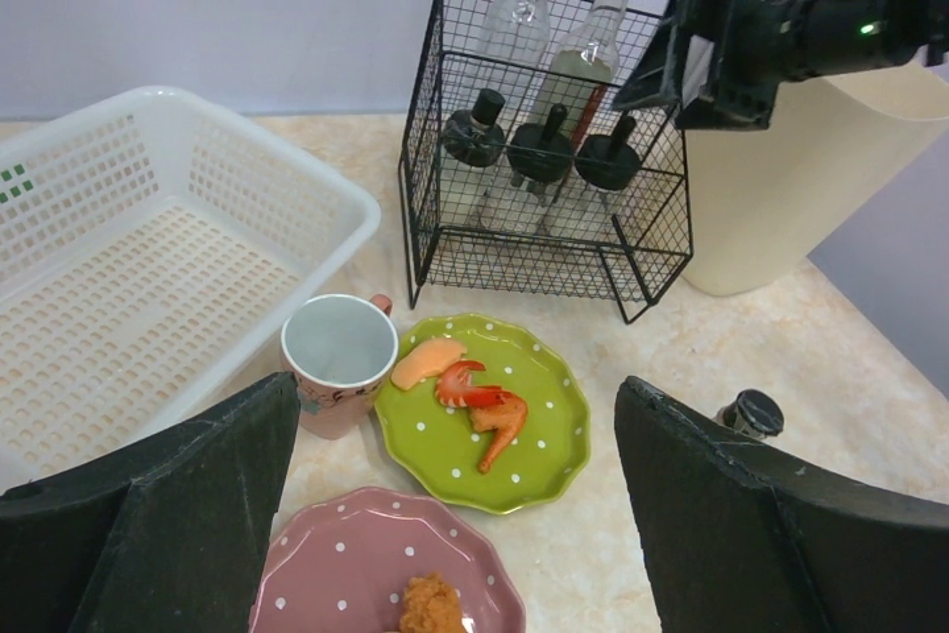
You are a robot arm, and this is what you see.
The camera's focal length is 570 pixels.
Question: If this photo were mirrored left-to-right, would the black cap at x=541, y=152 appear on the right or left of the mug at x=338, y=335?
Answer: Left

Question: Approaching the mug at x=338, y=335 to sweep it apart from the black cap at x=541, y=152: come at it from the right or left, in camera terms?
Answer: Right

